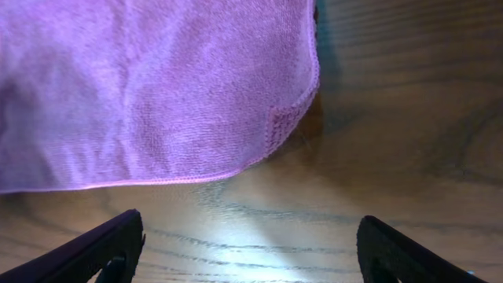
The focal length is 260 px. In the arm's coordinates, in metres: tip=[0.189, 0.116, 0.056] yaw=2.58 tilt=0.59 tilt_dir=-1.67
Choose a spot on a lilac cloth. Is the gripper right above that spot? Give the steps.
Lilac cloth: pixel (158, 89)
Spot straight below the gripper: (280, 205)
Gap right in the image ≈ -0.088 m
Gap up in the image ≈ 0.080 m
Image right, in the arm's axes = (cos(yaw), sin(yaw)) = (cos(2.58), sin(2.58)) = (-0.846, 0.533)
Image up, in the arm's axes = (-sin(yaw), cos(yaw)) = (-0.533, -0.846)
Move = gap right × image right + gap up × image up = -0.088 × (-0.846, 0.533) + 0.080 × (-0.533, -0.846) = (0.032, -0.115) m
Goal = tip + move = (0.189, 0.116) + (0.032, -0.115) = (0.221, 0.001) m
Length of the move = √(0.032² + (-0.115)²) = 0.119 m
Lined up (within 0.02 m)? 0.119 ≥ 0.02, so no
